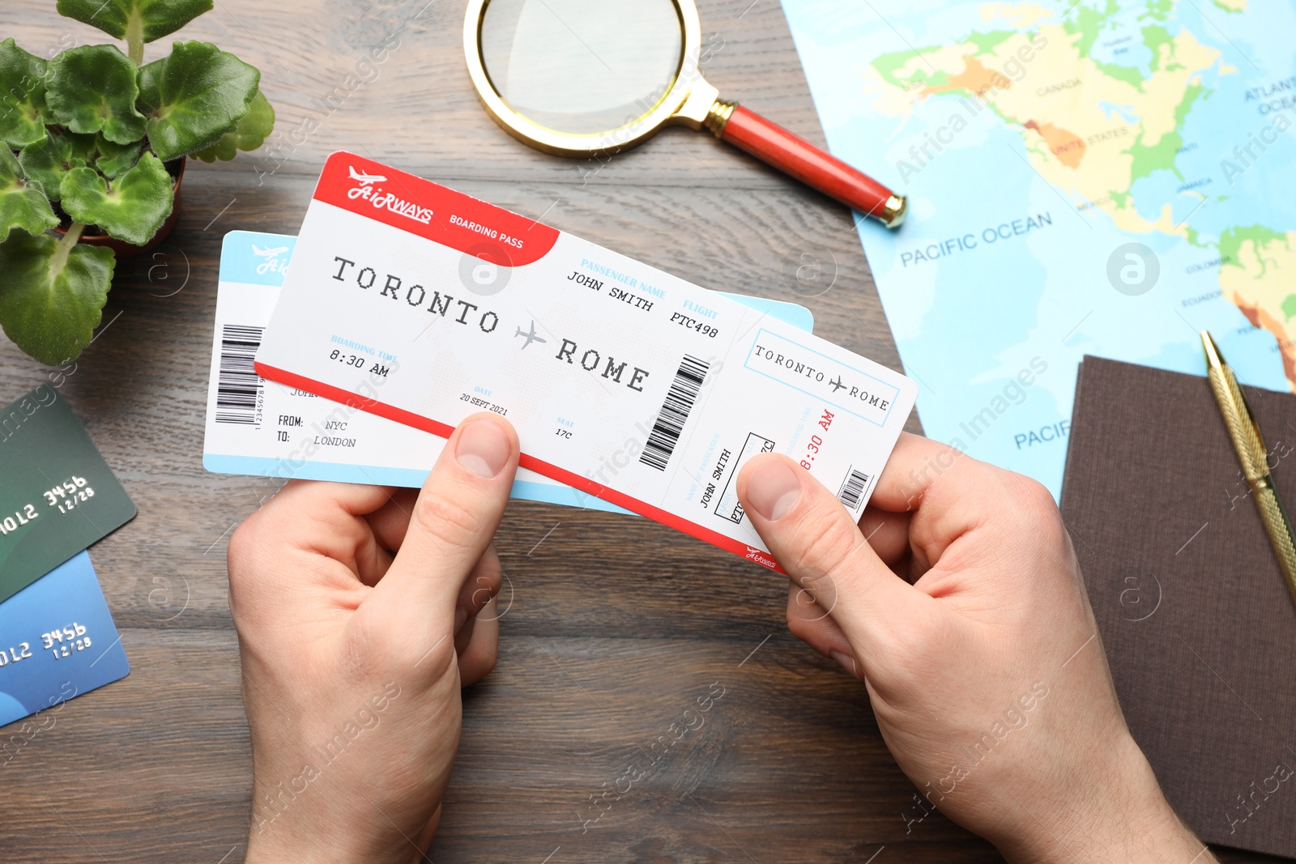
(1) From the camera's viewpoint, is the green leaf @ column 194, row 97 closer in than the red wooden handle?
Solution: Yes.
(2) how far apart the boarding pass ticket @ column 567, row 355 and the green leaf @ column 194, row 97
In centimeters, please. Answer in a sentence.
Solution: The real-world distance between the boarding pass ticket @ column 567, row 355 and the green leaf @ column 194, row 97 is approximately 12.6 cm.
(3) Work out how far the boarding pass ticket @ column 567, row 355 is from the camera's viewpoint. In centimeters, please. Answer in a sentence.
Solution: The distance from the camera to the boarding pass ticket @ column 567, row 355 is 27.1 cm.
(4) How far does the surface at column 634, row 406 lie from the point of view of this shot in centimeters? Answer in a sentence.
Solution: The surface at column 634, row 406 lies at roughly 27.2 cm from the camera.
(5) Is the surface at column 916, row 79 more distant from the camera than 80 cm?
Solution: No.
(6) distance camera the surface at column 543, row 730
In centimeters, please. Answer in a sentence.
Solution: Relative to the camera, the surface at column 543, row 730 sits at a depth of 31.5 cm.
(7) depth of the surface at column 495, row 63
In centimeters, please. Answer in a sentence.
Solution: In camera coordinates, the surface at column 495, row 63 has a depth of 31.9 cm.
(8) Measure the straight-line distance from the surface at column 634, row 406 to the red wooden handle @ column 812, row 166. In centimeters, please. Answer in a sentence.
Solution: In the real scene, the surface at column 634, row 406 and the red wooden handle @ column 812, row 166 are separated by 11.2 cm, point to point.
